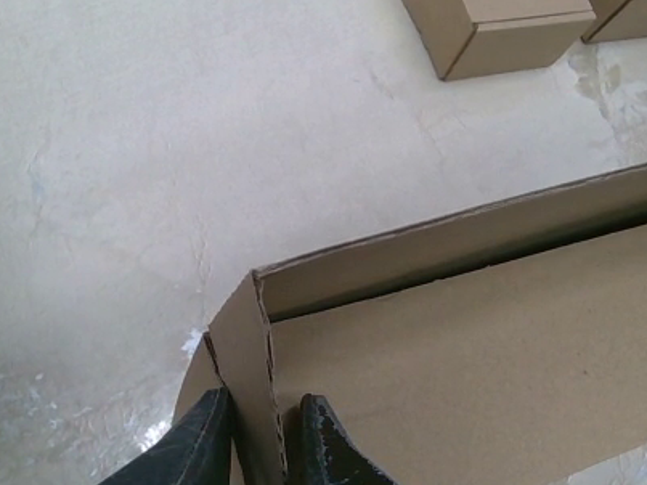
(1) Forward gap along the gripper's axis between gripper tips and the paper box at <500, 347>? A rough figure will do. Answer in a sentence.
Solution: Looking down the gripper's axis, the fingertips are behind the paper box at <500, 347> by 2 centimetres.
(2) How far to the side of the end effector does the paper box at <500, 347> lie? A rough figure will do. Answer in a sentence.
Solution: The off-center distance of the paper box at <500, 347> from the gripper centerline is 6 centimetres right.
